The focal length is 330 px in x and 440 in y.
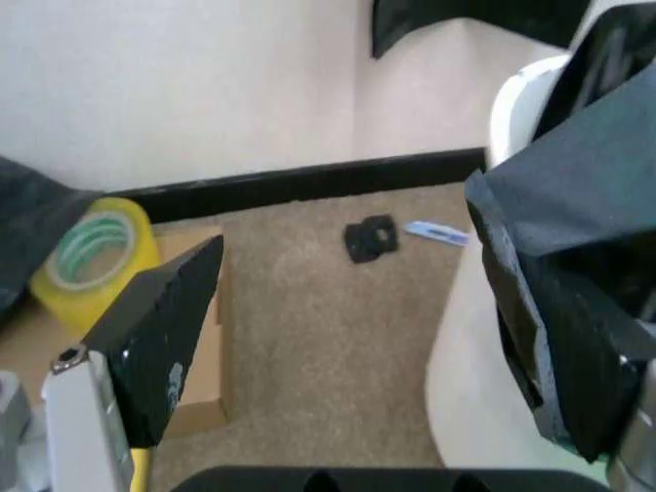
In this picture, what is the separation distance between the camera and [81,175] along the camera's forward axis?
0.482 meters

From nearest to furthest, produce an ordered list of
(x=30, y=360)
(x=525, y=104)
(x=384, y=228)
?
(x=525, y=104), (x=30, y=360), (x=384, y=228)

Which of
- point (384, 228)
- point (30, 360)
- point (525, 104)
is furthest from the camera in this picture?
point (384, 228)

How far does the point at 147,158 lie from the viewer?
1.599ft

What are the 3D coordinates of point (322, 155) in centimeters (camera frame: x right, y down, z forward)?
(-0.7, -11.4, 54.1)

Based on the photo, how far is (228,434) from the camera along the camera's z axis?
0.376m

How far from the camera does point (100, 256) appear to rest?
1.317 feet

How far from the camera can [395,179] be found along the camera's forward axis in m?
0.585

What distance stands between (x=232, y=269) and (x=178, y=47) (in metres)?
0.232

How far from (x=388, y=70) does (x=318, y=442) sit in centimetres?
38.1

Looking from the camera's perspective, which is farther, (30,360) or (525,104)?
(30,360)

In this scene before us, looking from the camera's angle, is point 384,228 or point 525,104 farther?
point 384,228

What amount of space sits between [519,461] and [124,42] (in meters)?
0.504

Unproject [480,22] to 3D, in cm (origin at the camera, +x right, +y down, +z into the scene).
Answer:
(21.1, -23.4, 45.1)

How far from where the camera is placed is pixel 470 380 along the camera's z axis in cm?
27.2

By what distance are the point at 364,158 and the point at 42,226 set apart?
0.453m

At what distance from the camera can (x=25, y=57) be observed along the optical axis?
1.229 ft

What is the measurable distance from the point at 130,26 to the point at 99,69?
61 mm

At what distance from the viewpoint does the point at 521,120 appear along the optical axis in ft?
0.824

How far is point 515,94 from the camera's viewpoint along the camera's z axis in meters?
0.240

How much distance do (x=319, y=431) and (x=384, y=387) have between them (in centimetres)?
8.9

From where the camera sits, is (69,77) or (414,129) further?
(414,129)

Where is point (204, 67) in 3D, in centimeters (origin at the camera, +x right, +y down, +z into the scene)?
(-15.6, -17.4, 42.0)
